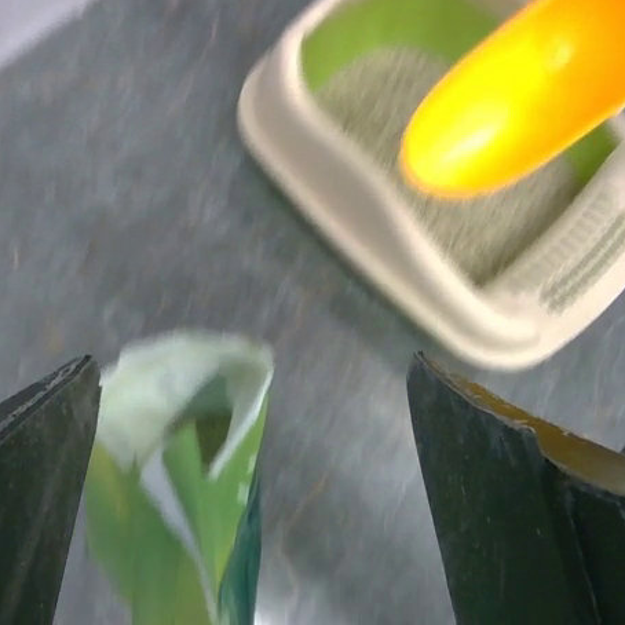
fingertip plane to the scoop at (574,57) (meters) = 0.155
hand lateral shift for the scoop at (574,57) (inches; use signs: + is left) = -5.3
